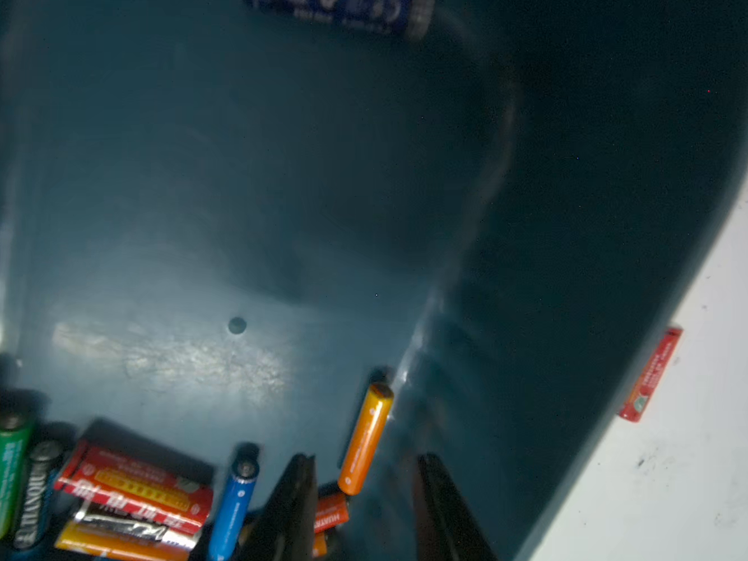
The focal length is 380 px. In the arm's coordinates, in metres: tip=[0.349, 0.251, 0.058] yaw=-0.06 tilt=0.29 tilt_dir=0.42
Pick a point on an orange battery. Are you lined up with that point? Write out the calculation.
Orange battery: pixel (366, 432)
Spot straight below the gripper: (326, 366)
Error right in the picture ≈ 0.014 m
Error up in the picture ≈ -0.025 m
Picture right, in the arm's axes = (cos(yaw), sin(yaw)) = (cos(-0.06), sin(-0.06)) = (0.998, -0.060)
Picture up, in the arm's axes = (-sin(yaw), cos(yaw)) = (0.060, 0.998)
Move = error right × picture right + error up × picture up = 0.014 × (0.998, -0.060) + (-0.025) × (0.060, 0.998) = (0.012, -0.026) m
New position = tip + move = (0.349, 0.251) + (0.012, -0.026) = (0.361, 0.225) m
Length of the move = √(0.012² + (-0.026)²) = 0.029 m
Lined up (within 0.02 m)? 0.029 ≥ 0.02, so no
